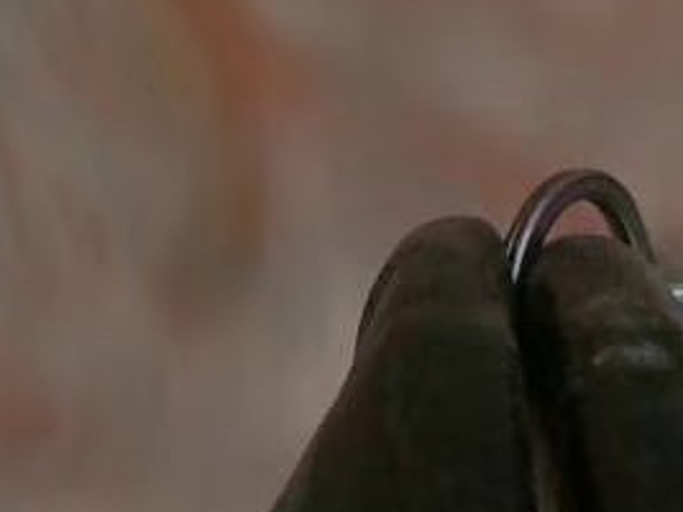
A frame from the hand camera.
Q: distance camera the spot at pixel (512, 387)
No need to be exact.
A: Roughly 7 centimeters.
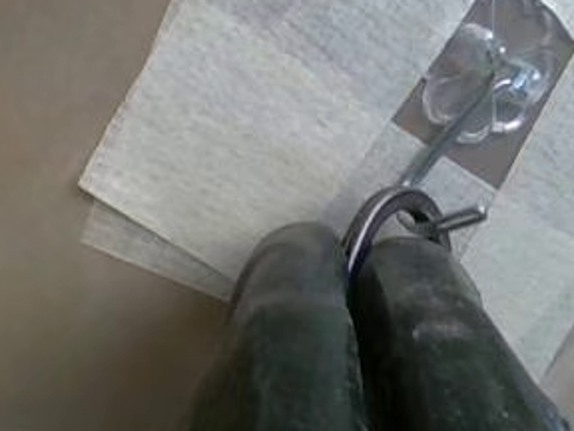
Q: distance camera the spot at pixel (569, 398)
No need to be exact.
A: Roughly 15 centimeters.
